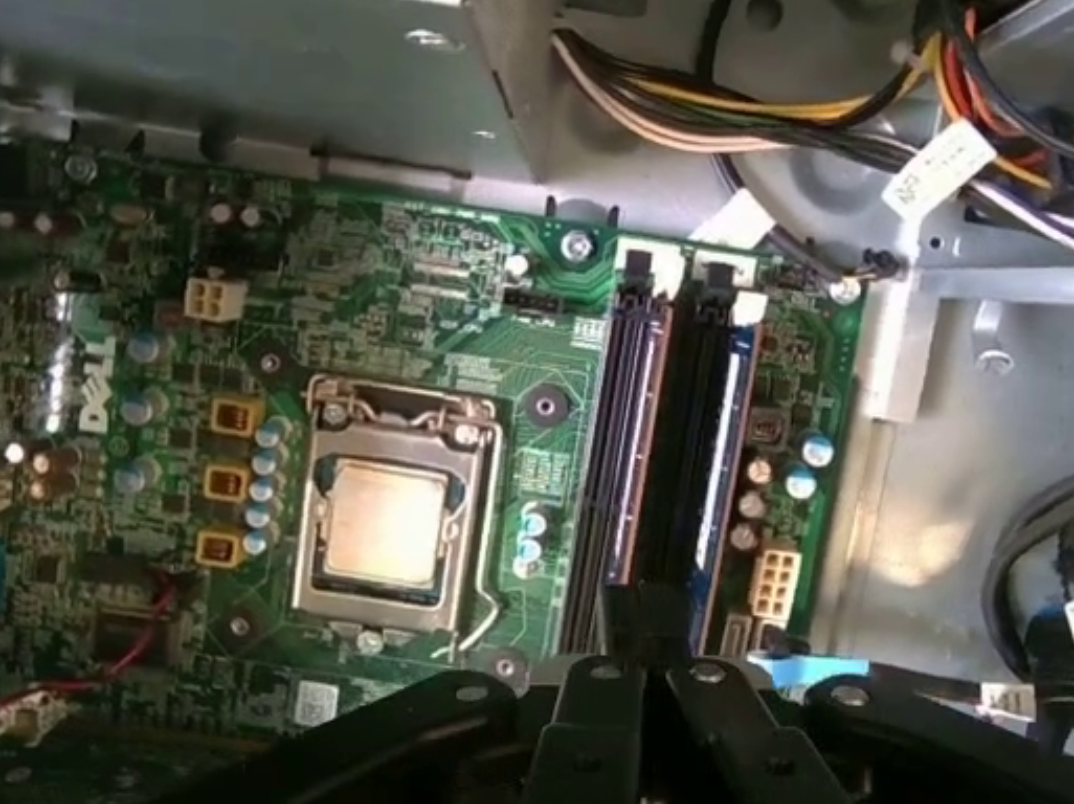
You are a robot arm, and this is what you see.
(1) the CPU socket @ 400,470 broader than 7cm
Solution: No.
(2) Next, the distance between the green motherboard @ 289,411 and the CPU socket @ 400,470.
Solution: 3.4cm.
